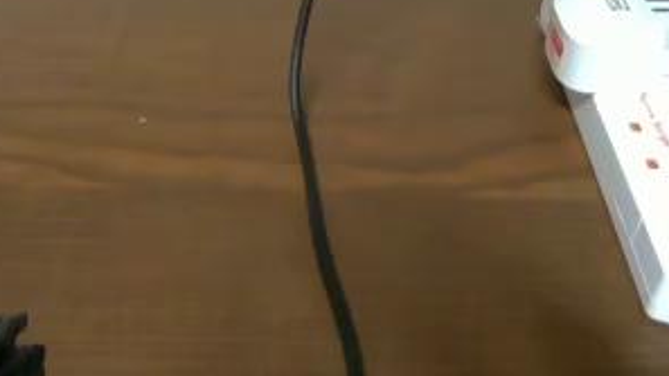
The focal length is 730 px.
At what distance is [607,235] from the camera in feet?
0.947

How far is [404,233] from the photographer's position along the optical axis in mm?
292

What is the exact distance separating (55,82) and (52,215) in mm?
93

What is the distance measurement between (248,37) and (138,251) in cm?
15.0

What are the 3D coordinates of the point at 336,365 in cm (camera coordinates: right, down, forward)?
(0.1, 5.9, 25.1)

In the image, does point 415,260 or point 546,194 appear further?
point 546,194

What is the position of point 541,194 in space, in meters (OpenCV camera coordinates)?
(0.087, 0.003, 0.304)

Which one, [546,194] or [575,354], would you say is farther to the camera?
[546,194]

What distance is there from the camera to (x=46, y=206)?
1.003ft

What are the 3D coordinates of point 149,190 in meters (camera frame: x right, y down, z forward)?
(-0.076, 0.000, 0.311)

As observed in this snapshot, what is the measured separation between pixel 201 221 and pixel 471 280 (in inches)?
4.28

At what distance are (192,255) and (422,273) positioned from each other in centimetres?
8.7

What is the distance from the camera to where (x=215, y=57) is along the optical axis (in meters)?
0.379

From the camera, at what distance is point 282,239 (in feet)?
0.952

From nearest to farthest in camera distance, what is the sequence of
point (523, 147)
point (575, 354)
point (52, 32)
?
point (575, 354)
point (523, 147)
point (52, 32)

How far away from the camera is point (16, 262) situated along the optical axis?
0.934 feet

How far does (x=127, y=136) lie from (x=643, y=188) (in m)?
0.222

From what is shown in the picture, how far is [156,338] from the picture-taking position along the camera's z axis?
0.260 meters

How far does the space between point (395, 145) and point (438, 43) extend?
0.087 meters

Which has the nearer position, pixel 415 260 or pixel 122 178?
pixel 415 260

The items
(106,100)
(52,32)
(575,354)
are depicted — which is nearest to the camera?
(575,354)

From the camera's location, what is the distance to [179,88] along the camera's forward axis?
0.360 metres

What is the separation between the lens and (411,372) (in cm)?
24.8
